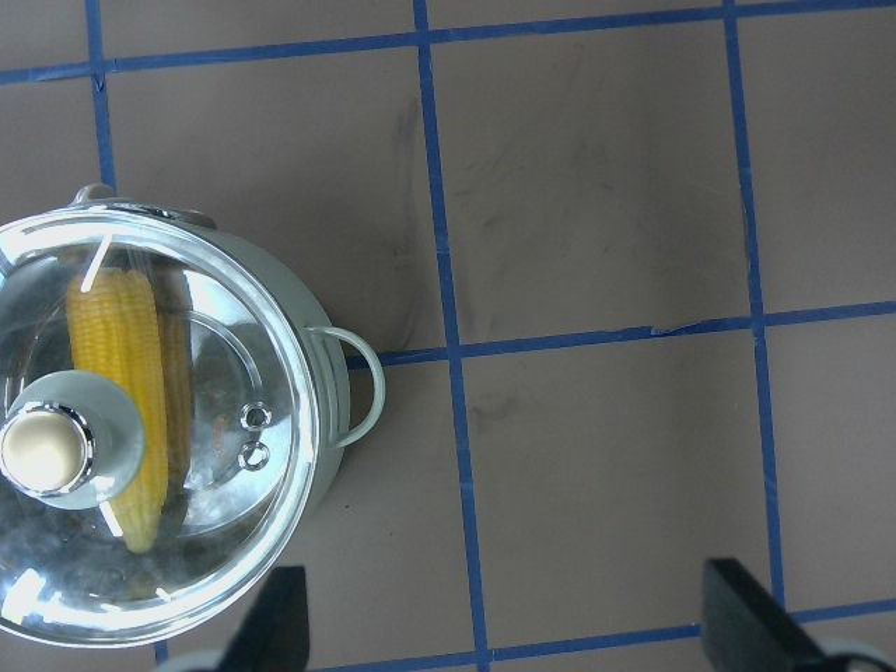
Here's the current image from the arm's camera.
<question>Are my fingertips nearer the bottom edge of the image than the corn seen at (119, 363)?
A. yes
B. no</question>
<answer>A. yes</answer>
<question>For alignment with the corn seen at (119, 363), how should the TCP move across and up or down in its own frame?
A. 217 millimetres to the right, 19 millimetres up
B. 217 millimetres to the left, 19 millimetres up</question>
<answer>B. 217 millimetres to the left, 19 millimetres up</answer>
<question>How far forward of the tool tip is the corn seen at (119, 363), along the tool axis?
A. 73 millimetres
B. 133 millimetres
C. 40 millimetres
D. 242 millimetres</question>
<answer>D. 242 millimetres</answer>
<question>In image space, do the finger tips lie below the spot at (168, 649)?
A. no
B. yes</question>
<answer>A. no</answer>
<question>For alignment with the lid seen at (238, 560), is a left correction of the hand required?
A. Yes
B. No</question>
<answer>A. Yes</answer>
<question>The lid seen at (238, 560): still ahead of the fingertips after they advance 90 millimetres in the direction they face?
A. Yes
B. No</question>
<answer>A. Yes</answer>
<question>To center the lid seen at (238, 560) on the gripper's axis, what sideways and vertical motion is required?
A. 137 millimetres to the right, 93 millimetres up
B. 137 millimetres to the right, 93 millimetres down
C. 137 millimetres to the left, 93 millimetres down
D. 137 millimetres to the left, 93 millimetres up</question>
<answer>C. 137 millimetres to the left, 93 millimetres down</answer>
